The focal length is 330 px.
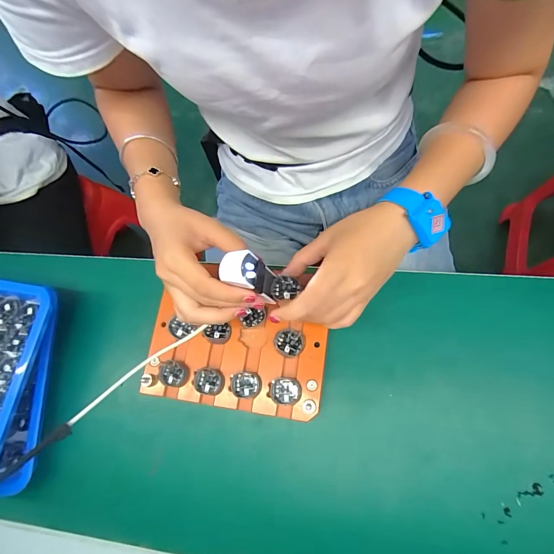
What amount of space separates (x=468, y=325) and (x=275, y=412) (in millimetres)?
215

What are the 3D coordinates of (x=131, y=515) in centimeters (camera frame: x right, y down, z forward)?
(-14.1, 23.2, 31.7)

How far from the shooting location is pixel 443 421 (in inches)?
12.27

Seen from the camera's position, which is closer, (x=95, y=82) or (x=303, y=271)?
(x=303, y=271)

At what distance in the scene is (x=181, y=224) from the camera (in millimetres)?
288

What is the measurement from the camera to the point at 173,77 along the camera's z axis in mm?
270

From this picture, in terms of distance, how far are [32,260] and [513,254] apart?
1087 mm

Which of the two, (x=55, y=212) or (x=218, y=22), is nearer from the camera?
(x=218, y=22)

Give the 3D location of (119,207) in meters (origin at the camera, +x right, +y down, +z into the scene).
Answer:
(-0.383, -0.167, 0.828)

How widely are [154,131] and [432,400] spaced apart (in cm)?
40.5

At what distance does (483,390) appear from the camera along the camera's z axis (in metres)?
0.312

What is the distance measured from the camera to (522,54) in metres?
0.295

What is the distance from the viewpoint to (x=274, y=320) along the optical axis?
0.876ft

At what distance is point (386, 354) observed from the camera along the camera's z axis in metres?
0.335

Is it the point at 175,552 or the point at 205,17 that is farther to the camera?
the point at 175,552

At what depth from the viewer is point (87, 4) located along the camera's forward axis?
0.233m

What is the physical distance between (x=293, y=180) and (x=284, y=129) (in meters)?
0.102

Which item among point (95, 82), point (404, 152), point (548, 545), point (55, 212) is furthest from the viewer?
point (55, 212)

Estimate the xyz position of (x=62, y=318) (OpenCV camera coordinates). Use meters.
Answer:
(-0.254, 0.051, 0.398)

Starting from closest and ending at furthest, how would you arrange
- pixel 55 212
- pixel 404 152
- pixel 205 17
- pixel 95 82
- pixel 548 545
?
pixel 205 17, pixel 548 545, pixel 95 82, pixel 404 152, pixel 55 212

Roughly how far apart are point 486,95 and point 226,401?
0.380 metres

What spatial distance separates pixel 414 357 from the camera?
0.330 m

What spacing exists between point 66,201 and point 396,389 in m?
0.685
